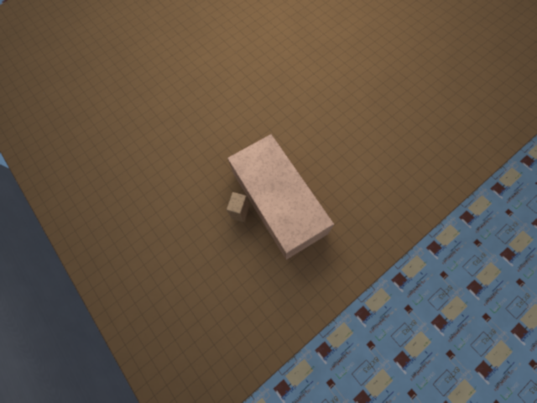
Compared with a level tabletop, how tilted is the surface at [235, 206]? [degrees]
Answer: 0
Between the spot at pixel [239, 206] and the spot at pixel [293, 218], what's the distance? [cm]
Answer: 9
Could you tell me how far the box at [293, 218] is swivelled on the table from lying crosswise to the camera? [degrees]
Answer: 59
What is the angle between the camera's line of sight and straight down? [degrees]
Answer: 19
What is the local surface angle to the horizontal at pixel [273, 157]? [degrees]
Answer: 0
